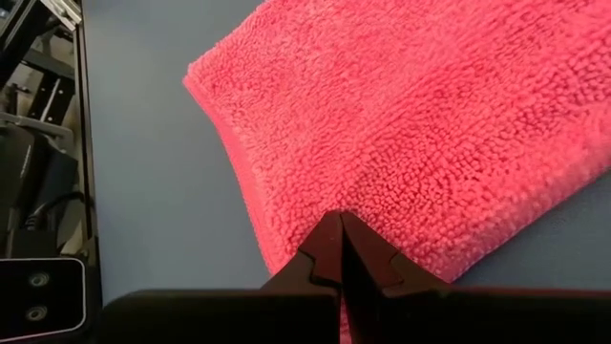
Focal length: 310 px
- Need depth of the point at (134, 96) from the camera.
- 252mm or so.
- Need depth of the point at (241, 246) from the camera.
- 151mm or so.
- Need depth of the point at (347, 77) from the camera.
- 138mm or so.
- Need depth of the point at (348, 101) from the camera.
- 133mm or so.
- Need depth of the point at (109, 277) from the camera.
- 201mm or so.
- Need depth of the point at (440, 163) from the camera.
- 108mm or so.
